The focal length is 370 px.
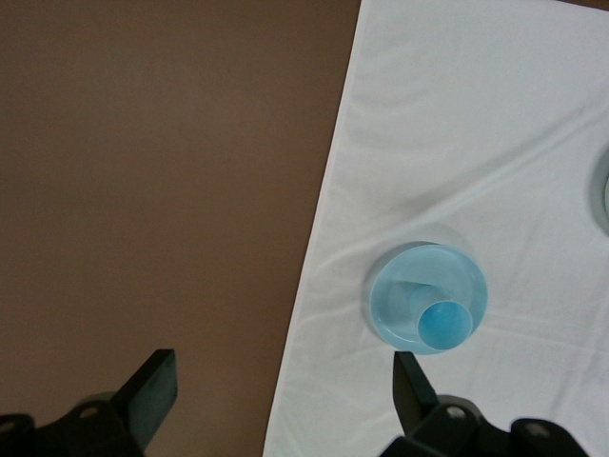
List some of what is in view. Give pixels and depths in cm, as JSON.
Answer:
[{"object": "blue cup", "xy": [446, 325], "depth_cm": 53.9}, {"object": "blue plate", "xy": [398, 288], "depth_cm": 58.1}]

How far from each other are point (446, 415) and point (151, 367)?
0.328 feet

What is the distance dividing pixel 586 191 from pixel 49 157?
0.805m

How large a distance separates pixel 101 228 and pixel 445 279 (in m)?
0.541

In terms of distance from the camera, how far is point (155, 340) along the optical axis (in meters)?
0.606

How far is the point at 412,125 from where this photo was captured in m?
0.530

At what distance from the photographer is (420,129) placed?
53.1 centimetres

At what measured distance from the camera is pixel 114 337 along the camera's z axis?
0.605m

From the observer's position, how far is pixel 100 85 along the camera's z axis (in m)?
0.518

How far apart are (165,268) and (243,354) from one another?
0.623ft

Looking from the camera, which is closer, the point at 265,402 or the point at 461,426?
the point at 461,426

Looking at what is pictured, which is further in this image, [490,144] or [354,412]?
[354,412]

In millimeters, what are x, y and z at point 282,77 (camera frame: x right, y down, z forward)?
(-36, -217, 516)

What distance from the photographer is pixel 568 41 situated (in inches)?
19.82

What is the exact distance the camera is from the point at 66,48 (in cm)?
50.8

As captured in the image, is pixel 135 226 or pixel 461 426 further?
pixel 135 226

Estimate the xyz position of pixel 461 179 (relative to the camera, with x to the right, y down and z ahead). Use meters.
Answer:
(0.230, -0.079, 0.547)

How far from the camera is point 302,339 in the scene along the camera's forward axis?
1.989 feet
